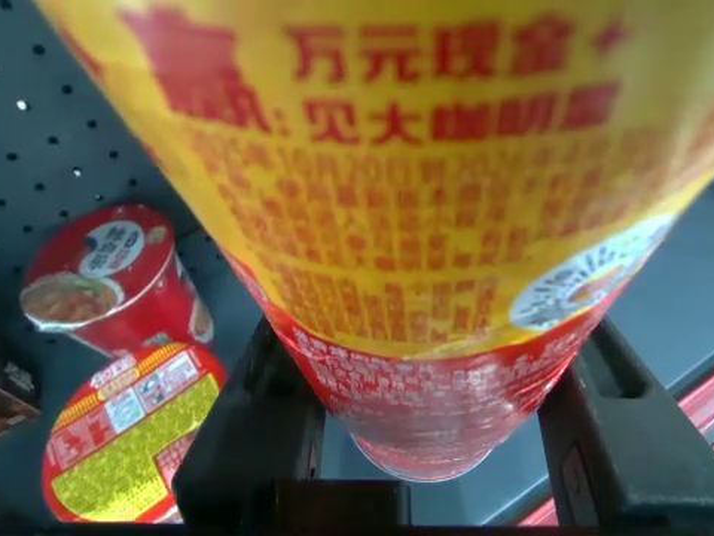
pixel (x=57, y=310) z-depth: 29.6 cm.
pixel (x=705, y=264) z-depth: 36.8 cm.
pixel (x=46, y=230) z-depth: 33.9 cm.
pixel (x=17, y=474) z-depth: 34.6 cm.
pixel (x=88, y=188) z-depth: 33.4 cm.
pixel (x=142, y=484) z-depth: 22.4 cm.
